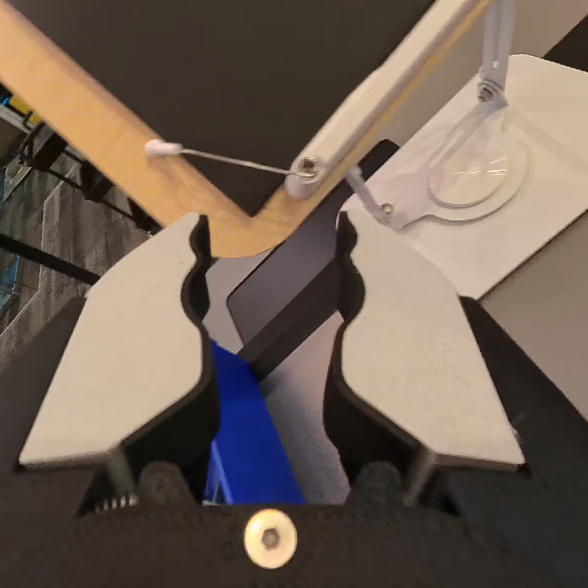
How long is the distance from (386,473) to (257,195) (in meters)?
0.183

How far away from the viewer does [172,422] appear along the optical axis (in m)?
0.069

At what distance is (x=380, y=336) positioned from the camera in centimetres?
8.3

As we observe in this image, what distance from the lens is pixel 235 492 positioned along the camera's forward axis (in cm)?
26.5

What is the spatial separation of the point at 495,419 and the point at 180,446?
52 millimetres

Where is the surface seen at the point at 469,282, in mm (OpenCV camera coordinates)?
(131, -12, 318)

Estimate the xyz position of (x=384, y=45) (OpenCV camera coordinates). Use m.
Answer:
(0.046, -0.129, 0.203)

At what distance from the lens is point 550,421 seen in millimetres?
71

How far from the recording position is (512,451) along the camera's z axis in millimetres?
67

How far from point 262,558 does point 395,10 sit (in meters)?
0.236

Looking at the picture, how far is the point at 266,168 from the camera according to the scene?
20.5cm

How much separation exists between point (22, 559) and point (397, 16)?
244 mm

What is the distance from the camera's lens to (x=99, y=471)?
0.062m

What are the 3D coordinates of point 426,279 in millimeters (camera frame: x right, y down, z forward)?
(30, -4, 98)

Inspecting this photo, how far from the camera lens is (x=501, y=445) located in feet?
0.220

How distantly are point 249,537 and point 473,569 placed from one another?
0.025 metres

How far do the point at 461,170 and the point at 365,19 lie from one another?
0.591ft

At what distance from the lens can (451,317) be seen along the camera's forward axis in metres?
0.088
